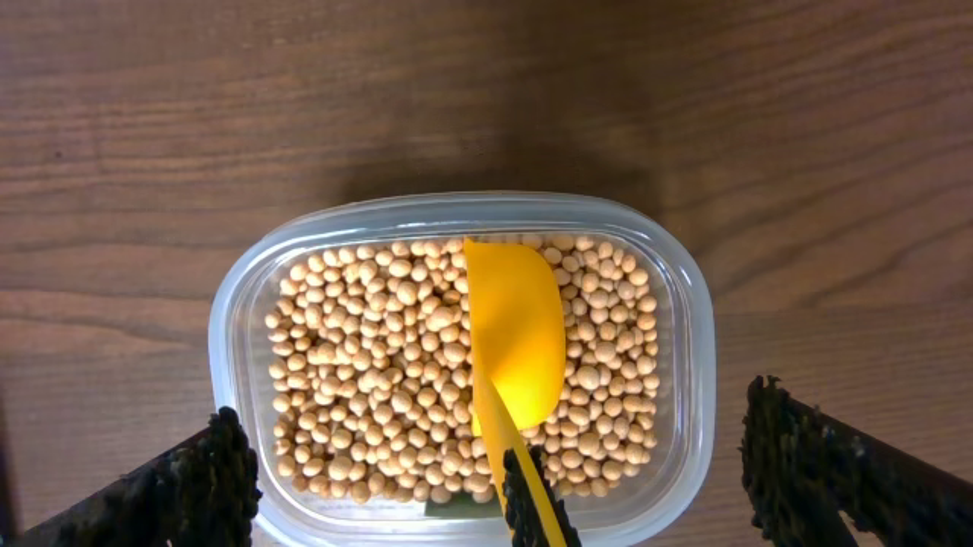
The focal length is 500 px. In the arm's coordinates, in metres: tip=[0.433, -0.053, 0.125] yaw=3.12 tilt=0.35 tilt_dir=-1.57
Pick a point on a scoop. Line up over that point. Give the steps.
Scoop: at (514, 342)
Spot straight below the gripper: (483, 380)
Offset right in the picture ~ 0.010 m
Offset up in the picture ~ 0.010 m
Picture right, in the arm's axes = (cos(yaw), sin(yaw)) = (cos(3.12), sin(3.12)) = (-1.000, 0.022)
Picture up, in the arm's axes = (-sin(yaw), cos(yaw)) = (-0.022, -1.000)
Move = offset right * picture right + offset up * picture up = 0.010 * (-1.000, 0.022) + 0.010 * (-0.022, -1.000) = (-0.010, -0.010) m
Goal = tip + move = (0.433, -0.053) + (-0.010, -0.010) = (0.423, -0.063) m
Length of the move = sqrt((-0.010)**2 + (-0.010)**2) = 0.014 m
Lined up before moving (within 0.02 m)? 0.014 < 0.02, so yes
